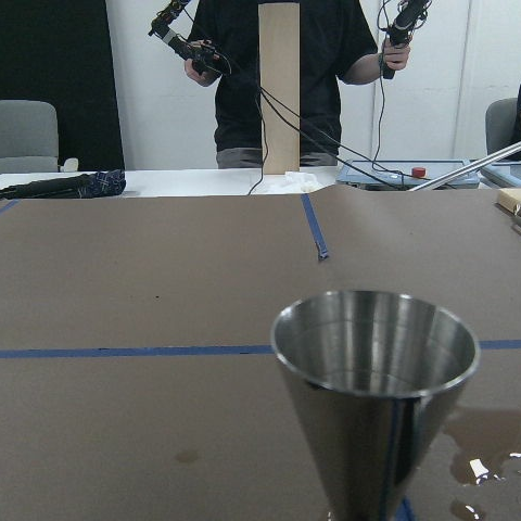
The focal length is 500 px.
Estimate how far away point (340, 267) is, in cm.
46.0
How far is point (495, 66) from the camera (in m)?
2.42
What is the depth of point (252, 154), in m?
1.52
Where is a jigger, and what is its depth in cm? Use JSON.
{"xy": [379, 364], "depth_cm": 14.2}
